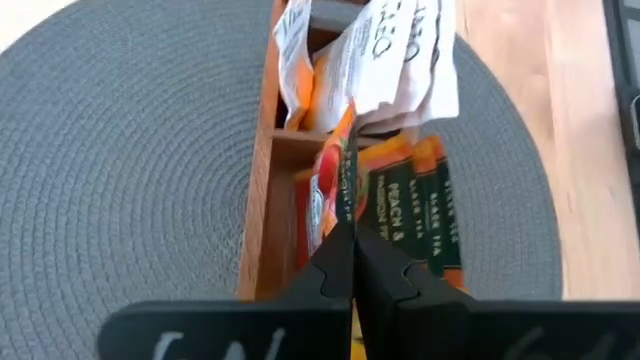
<question>I want to know how far the spot at pixel <80, 83> is from the camera. Report lengths in millimeters.</question>
<answer>197 mm.</answer>
<question>How much is the distance from the spot at pixel <187, 105> to the spot at pixel <80, 83>, in millimeters?</question>
<answer>66 mm.</answer>
<question>Order the spot at pixel <34, 326> and the spot at pixel <570, 236> by distance to the camera: which is closest?</question>
<answer>The spot at pixel <34, 326>.</answer>
<question>I'd like the distance from the camera to the spot at pixel <614, 158>. Report lengths in millimeters.</question>
<answer>236 mm.</answer>
<question>For this photo, is the spot at pixel <380, 64> or the spot at pixel <276, 175> closer to the camera?</question>
<answer>The spot at pixel <380, 64>.</answer>
<question>Tell me the distance from the camera to the spot at pixel <187, 105>. Report lengths in millimeters.</question>
<answer>203 mm.</answer>
<question>How far does the spot at pixel <276, 175> sit from the spot at pixel <614, 158>, in millimeters?</question>
<answer>248 mm.</answer>
